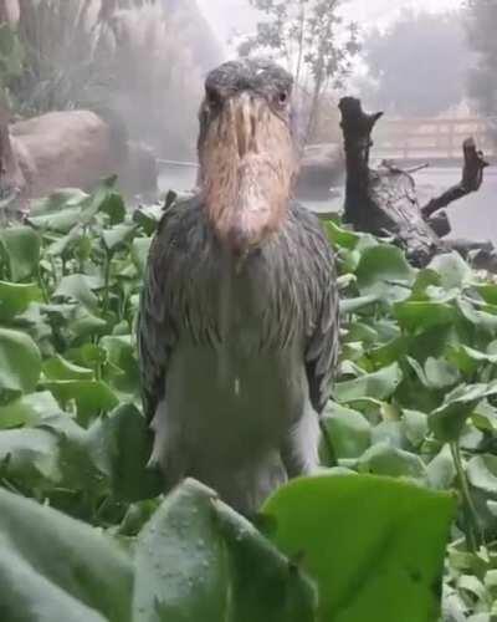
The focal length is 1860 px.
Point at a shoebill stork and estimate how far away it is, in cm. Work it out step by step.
Location: (239, 302)
Opposite edges: (235, 508), (250, 60)
Size in pixels = sqrt((250 - 235)^2 + (508 - 60)^2) = 448 px
Actual size: about 95.0 cm
Depth = focal length * actual size / size in pixels = 1860 * 95.0 / 448 = 394.4 cm
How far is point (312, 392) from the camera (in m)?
4.171
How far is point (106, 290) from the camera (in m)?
5.393
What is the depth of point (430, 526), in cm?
259.5
